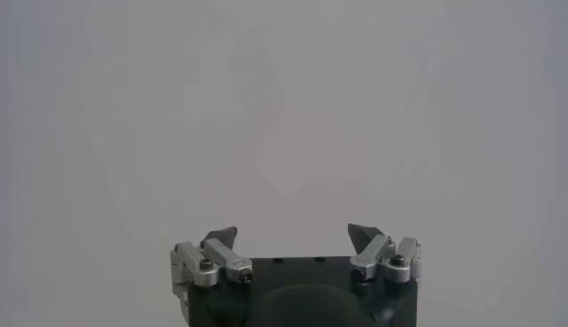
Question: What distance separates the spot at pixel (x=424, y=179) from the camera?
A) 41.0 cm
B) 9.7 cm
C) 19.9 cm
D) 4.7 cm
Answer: A) 41.0 cm

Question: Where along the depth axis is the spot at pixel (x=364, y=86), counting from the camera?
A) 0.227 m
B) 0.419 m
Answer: B) 0.419 m

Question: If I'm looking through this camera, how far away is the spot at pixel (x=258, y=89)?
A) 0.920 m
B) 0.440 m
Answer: B) 0.440 m

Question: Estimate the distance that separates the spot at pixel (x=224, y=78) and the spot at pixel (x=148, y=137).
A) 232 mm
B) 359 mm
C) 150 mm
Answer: C) 150 mm

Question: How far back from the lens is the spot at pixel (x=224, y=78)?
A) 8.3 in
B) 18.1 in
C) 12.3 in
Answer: B) 18.1 in

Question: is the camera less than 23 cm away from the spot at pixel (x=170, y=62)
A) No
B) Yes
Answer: A) No

